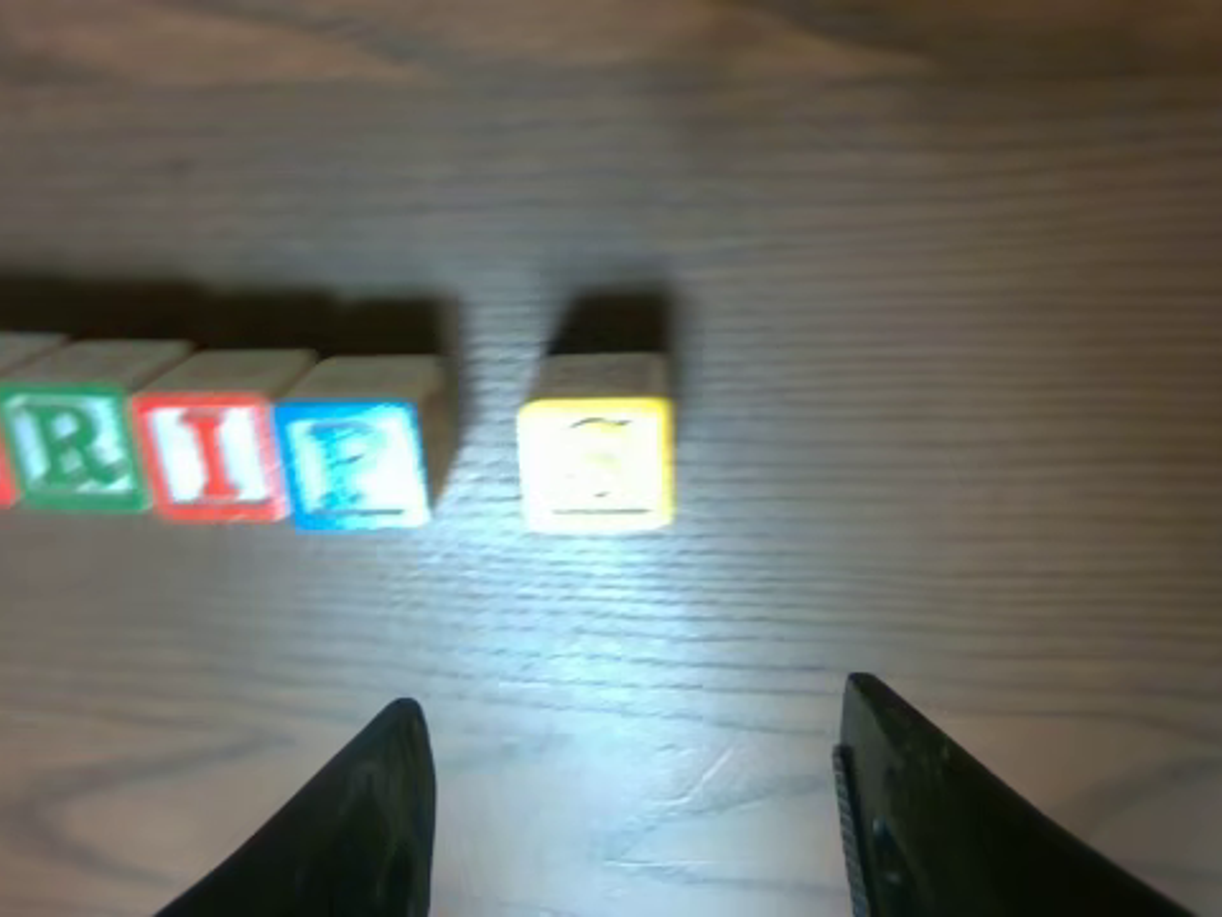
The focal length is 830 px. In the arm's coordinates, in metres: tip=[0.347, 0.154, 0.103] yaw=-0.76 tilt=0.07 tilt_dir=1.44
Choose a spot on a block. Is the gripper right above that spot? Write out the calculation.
Block: pixel (596, 416)
Where the gripper would land: (631, 474)
Offset right in the image ~ -0.007 m
Offset up in the image ~ 0.014 m
Image right, in the arm's axes = (cos(yaw), sin(yaw)) = (cos(-0.76), sin(-0.76)) = (0.725, -0.689)
Image up, in the arm's axes = (-sin(yaw), cos(yaw)) = (0.689, 0.725)
Move = offset right * image right + offset up * image up = -0.007 * (0.725, -0.689) + 0.014 * (0.689, 0.725) = (0.005, 0.015) m
Target = tip + move = (0.347, 0.154) + (0.005, 0.015) = (0.352, 0.169) m
Distance to move = sqrt(0.005**2 + 0.015**2) = 0.016 m
Lined up (within 0.02 m)? 0.016 < 0.02, so yes
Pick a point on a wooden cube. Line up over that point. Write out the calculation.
Wooden cube: pixel (64, 396)
Where the gripper would land: (631, 474)
Offset right in the image ~ -0.118 m
Offset up in the image ~ 0.016 m
Image right, in the arm's axes = (cos(yaw), sin(yaw)) = (cos(-0.76), sin(-0.76)) = (0.725, -0.689)
Image up, in the arm's axes = (-sin(yaw), cos(yaw)) = (0.689, 0.725)
Move = offset right * image right + offset up * image up = -0.118 * (0.725, -0.689) + 0.016 * (0.689, 0.725) = (-0.075, 0.093) m
Target = tip + move = (0.347, 0.154) + (-0.075, 0.093) = (0.272, 0.247) m
Distance to move = sqrt((-0.075)**2 + 0.093**2) = 0.119 m
Lined up to begin with (within 0.02 m)? 0.119 >= 0.02, so no
